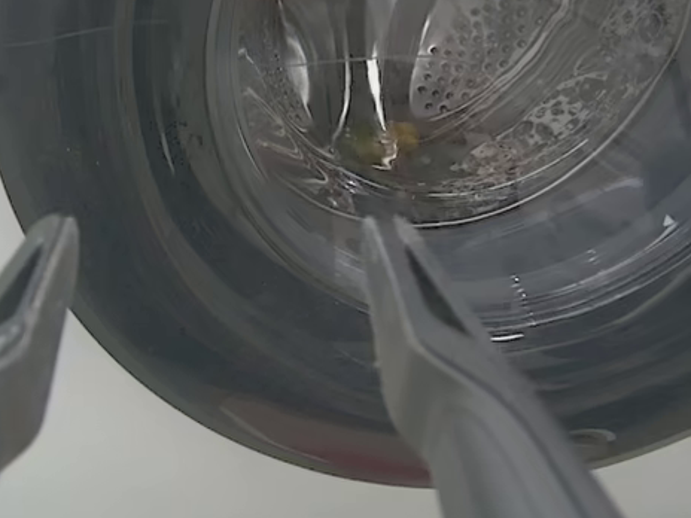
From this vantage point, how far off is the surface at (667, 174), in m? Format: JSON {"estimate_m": 0.445}
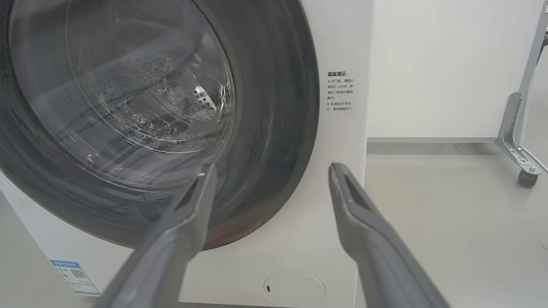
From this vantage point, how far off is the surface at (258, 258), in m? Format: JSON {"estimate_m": 0.501}
